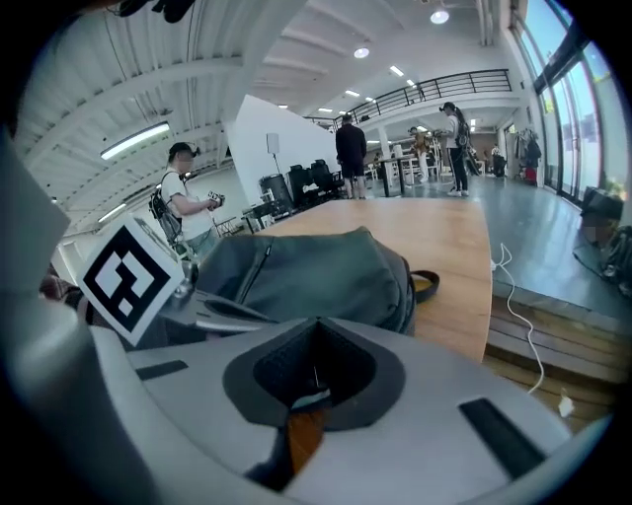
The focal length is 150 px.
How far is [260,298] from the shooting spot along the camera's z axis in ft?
0.76

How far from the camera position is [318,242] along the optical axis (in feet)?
1.10

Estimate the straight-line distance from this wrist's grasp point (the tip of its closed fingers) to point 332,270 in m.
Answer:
0.14

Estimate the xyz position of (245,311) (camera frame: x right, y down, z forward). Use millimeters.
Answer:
(-90, 79, 166)

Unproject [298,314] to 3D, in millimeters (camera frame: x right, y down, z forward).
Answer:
(-27, 92, 194)

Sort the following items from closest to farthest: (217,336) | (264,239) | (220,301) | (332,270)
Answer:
1. (217,336)
2. (220,301)
3. (332,270)
4. (264,239)

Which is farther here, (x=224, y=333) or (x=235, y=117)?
(x=235, y=117)

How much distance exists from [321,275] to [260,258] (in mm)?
151

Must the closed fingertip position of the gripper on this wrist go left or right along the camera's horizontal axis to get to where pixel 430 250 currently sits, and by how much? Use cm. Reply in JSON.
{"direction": "right", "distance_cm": 26.5}

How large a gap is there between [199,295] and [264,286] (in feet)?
0.39

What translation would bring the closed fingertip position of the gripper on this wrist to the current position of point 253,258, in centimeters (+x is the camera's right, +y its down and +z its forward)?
(-13.8, -2.8, 21.1)

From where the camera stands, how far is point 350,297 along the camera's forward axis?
0.19m

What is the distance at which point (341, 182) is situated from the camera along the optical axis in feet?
12.17

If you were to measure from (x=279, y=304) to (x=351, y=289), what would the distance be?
4.30 inches

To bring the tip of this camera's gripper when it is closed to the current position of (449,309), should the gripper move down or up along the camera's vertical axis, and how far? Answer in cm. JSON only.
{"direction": "down", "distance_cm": 3.7}

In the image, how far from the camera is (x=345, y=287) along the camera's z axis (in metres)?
0.20

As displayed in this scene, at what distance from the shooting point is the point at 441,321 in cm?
15.7

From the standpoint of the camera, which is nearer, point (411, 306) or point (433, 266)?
point (411, 306)

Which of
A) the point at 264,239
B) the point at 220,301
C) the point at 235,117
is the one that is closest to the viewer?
the point at 220,301

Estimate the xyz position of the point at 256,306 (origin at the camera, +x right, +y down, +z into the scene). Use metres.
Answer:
(-0.099, 0.094, 0.219)

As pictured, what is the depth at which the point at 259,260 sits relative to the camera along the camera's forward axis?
1.020ft

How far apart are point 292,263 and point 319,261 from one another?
5.6 centimetres

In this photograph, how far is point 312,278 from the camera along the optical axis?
0.24 m

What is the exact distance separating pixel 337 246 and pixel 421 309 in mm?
188

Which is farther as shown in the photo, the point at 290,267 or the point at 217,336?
the point at 290,267

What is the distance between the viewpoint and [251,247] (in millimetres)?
337

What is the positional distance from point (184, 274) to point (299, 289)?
0.525 ft
